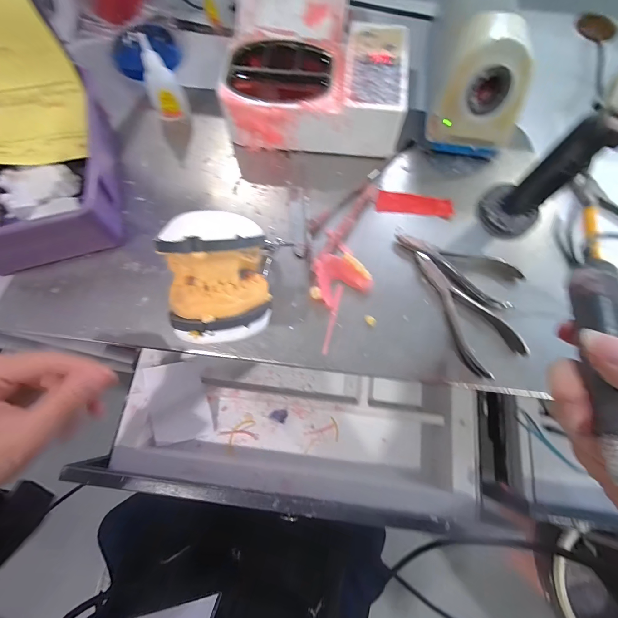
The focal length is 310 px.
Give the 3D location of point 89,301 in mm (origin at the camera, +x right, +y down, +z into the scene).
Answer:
(-211, -7, 295)

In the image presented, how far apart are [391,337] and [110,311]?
0.27 meters

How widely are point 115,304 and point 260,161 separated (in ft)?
0.69

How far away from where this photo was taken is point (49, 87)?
0.30 m

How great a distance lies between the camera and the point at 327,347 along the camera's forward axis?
281 millimetres

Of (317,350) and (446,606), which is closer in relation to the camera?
(317,350)

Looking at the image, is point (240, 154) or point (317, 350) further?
point (240, 154)

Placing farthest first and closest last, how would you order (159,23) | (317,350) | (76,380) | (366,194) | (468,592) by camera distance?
(468,592)
(159,23)
(366,194)
(317,350)
(76,380)

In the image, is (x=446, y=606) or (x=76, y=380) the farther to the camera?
(x=446, y=606)

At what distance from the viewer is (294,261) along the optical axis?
306mm

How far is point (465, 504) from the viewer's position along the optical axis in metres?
0.37

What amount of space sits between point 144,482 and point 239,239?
0.994ft

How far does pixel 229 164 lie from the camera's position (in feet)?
1.12

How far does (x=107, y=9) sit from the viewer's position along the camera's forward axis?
0.39 metres

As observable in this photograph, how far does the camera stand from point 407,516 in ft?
1.06

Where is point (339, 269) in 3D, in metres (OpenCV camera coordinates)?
(0.029, -0.037, 0.289)

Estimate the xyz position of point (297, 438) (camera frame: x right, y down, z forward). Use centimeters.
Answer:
(-1.6, 17.8, 42.0)

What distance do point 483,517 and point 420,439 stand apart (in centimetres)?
11.0

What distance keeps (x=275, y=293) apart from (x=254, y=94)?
21.0cm

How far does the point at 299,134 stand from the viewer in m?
0.33

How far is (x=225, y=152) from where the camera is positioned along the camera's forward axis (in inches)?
13.63

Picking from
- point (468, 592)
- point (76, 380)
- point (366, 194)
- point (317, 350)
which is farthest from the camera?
point (468, 592)

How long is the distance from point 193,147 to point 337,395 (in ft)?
1.20
